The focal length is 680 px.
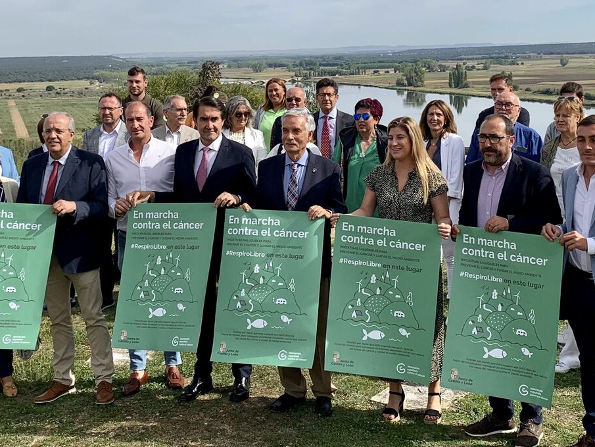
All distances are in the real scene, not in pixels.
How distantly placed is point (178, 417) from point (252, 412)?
0.60 meters

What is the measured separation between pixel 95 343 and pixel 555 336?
12.4 feet

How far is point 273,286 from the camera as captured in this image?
547 centimetres

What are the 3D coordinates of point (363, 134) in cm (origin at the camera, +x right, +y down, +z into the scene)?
(69, -93, 712)

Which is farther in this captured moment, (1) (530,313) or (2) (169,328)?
(2) (169,328)

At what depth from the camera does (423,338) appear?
203 inches

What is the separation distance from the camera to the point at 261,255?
5.50 meters

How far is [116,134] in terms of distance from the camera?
25.8ft

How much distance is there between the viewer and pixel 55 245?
5.86 metres

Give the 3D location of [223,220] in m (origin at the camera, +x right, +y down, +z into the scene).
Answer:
(-0.63, -0.03, 5.85)

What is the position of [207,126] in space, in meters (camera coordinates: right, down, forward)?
(-0.75, -0.81, 5.72)

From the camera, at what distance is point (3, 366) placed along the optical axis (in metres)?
6.39

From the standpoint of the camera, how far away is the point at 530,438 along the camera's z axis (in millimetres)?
4940

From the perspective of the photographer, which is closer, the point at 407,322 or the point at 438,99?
the point at 407,322

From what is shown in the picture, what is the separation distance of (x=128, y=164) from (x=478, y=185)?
10.0 ft

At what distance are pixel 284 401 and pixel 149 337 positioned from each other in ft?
4.03

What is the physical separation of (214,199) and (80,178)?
1168 mm

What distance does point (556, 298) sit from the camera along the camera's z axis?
4.67 metres

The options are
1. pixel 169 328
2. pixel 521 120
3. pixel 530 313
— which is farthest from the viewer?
pixel 521 120

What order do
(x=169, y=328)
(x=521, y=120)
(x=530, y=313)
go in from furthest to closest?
(x=521, y=120) → (x=169, y=328) → (x=530, y=313)

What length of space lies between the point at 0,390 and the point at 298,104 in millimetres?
4160

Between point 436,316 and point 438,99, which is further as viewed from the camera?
point 438,99

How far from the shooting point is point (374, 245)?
17.2ft
